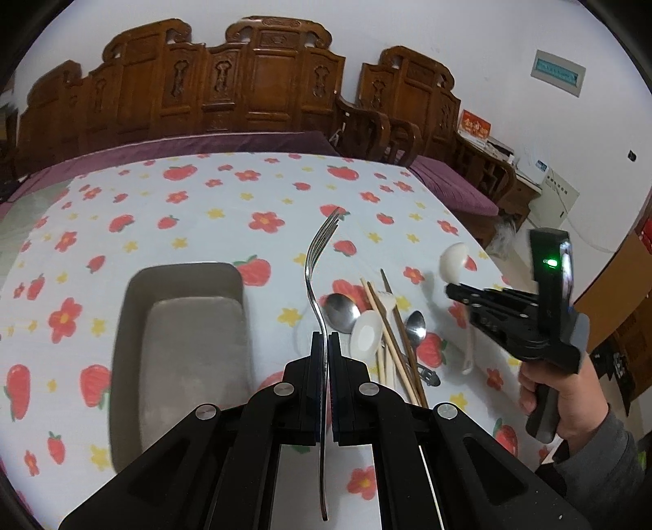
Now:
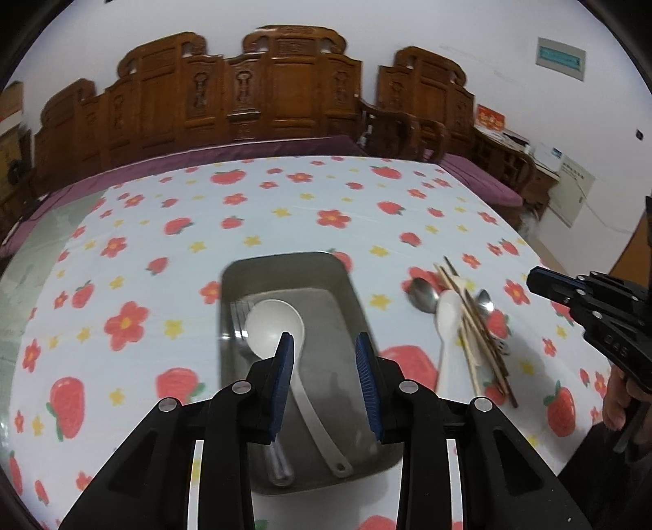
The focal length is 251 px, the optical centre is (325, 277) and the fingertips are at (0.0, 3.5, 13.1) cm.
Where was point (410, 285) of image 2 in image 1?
[326, 301]
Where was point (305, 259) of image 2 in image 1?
[206, 269]
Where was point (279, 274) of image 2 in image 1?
[186, 283]
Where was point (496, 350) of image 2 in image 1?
[417, 379]
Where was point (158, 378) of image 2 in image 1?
[82, 373]
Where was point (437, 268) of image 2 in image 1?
[362, 283]
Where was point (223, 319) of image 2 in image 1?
[128, 324]
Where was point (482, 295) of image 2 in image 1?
[415, 317]
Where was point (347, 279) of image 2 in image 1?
[242, 292]
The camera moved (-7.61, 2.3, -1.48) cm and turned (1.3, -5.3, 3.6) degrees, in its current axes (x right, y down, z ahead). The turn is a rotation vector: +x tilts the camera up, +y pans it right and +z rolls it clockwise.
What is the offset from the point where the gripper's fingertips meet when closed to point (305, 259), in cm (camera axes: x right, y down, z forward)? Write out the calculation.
Same point in image 1: (206, 269)
Lens distortion: too large to triangulate
Depth by eye ≈ 26.0 cm
Right of the camera = (x - centre x) × depth / focal length = (305 - 325) × 26.0 / 251 = -2.1 cm
Down from the camera = (y - centre y) × depth / focal length = (259 - 277) × 26.0 / 251 = -1.9 cm
From the fingertips = (right, down, depth) - fingertips = (-2.1, -1.9, 26.0) - (0.0, 3.5, 13.1) = (-2.1, -5.4, 12.9) cm
Would closing now pinch that exact spot? no
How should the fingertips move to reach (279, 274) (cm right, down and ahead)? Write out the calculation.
Same point in image 1: (186, 283)
Lens distortion: too large to triangulate
Depth by eye ≈ 26.6 cm
Right of the camera = (x - centre x) × depth / focal length = (279 - 325) × 26.6 / 251 = -4.9 cm
Down from the camera = (y - centre y) × depth / focal length = (274 - 277) × 26.6 / 251 = -0.3 cm
From the fingertips = (right, down, depth) - fingertips = (-4.9, -0.3, 26.6) - (0.0, 3.5, 13.1) = (-4.9, -3.8, 13.5) cm
Would closing now pinch that exact spot? no
